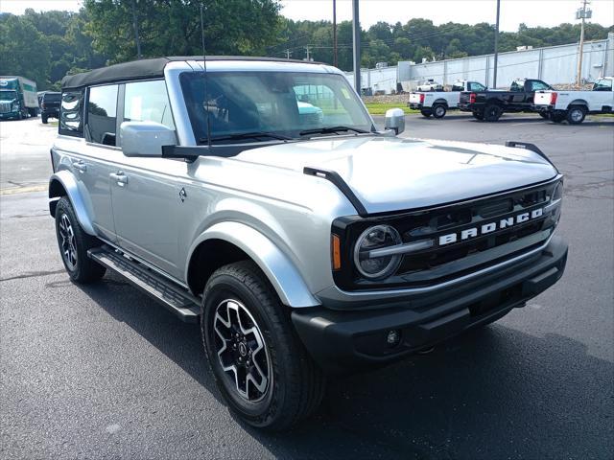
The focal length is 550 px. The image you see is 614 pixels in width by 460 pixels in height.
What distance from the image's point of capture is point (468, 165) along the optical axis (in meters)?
3.02

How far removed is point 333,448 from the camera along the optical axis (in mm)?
2873

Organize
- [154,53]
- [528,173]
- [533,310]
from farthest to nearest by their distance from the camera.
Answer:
[154,53]
[533,310]
[528,173]

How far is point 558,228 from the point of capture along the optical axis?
24.0 feet

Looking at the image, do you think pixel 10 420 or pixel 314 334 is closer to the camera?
pixel 314 334

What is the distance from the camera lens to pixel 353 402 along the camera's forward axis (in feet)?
10.8

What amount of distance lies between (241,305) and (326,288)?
60 cm

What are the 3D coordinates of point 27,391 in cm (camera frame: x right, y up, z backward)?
(-178, -103, -350)

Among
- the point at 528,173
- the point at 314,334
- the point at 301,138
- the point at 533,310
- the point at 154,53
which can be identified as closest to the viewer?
the point at 314,334

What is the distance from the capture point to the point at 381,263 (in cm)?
257

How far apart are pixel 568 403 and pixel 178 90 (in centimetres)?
313

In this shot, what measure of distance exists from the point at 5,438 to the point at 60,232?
3044 mm

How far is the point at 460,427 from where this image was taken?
9.87 feet

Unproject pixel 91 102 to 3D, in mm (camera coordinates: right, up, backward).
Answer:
(-2016, 1199, -5152)

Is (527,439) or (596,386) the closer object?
(527,439)

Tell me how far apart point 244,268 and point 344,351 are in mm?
774

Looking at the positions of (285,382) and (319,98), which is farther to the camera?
(319,98)

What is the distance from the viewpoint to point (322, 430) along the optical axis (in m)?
3.03

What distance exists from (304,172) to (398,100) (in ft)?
167

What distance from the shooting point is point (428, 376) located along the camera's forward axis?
11.8 feet

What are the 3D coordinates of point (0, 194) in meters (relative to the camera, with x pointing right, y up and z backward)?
(-6.25, 0.73, -11.23)

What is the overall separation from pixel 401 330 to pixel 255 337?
2.70 feet

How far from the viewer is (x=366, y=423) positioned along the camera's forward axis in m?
3.09
